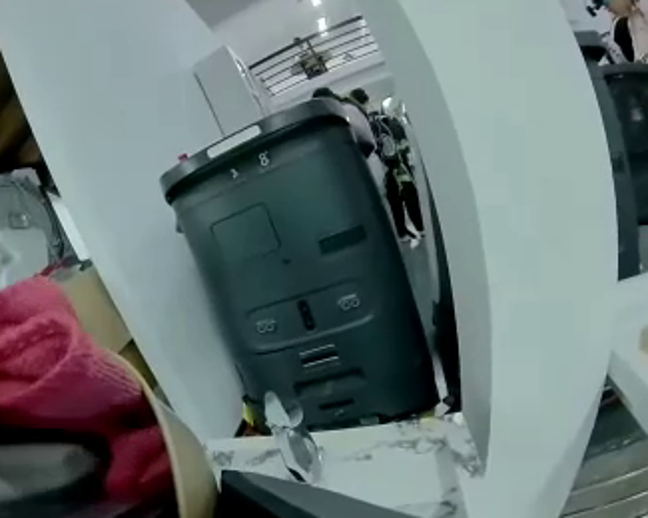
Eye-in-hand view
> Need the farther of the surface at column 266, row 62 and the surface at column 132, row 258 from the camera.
surface at column 266, row 62
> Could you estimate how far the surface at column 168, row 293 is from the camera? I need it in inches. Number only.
34
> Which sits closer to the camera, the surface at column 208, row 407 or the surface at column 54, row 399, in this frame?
surface at column 54, row 399
